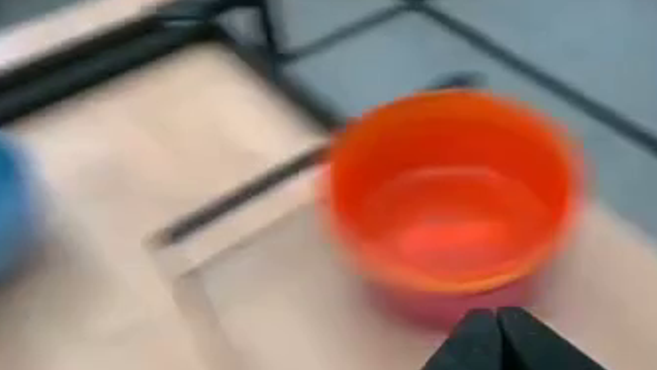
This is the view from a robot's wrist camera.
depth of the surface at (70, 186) About 61.4cm
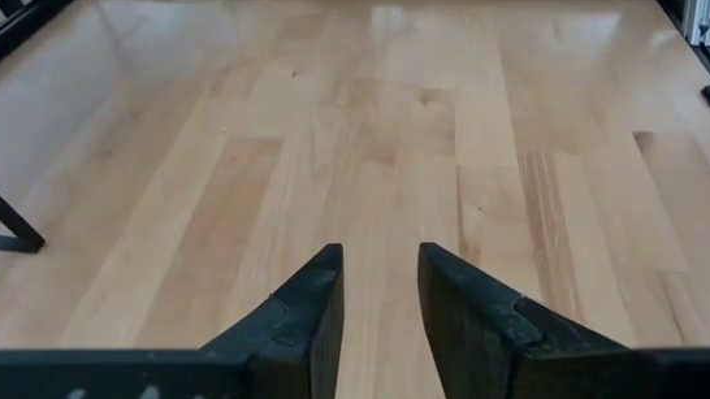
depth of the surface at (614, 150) About 33.2cm
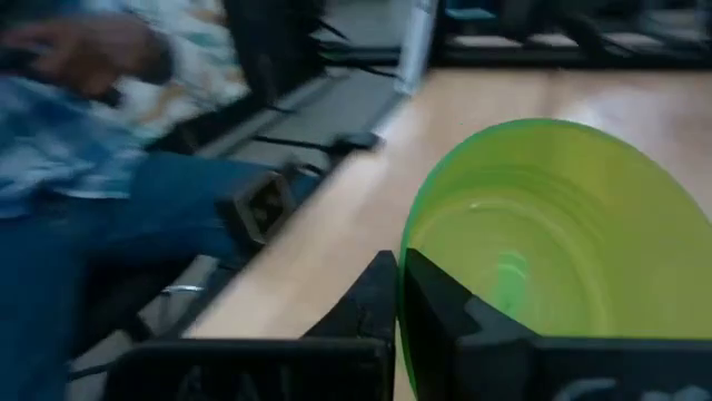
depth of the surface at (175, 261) About 65.0cm
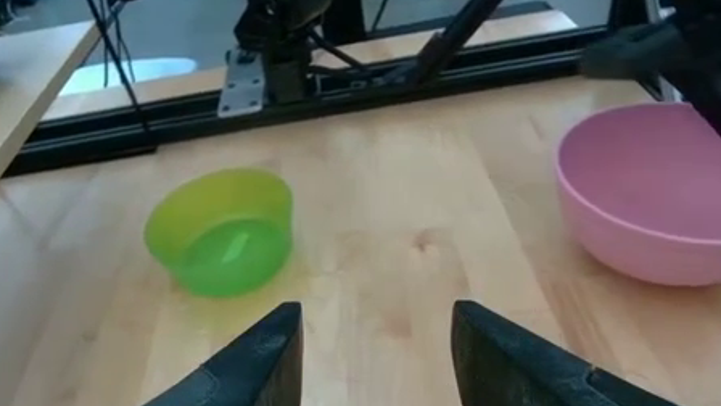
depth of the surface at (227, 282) About 38.4cm
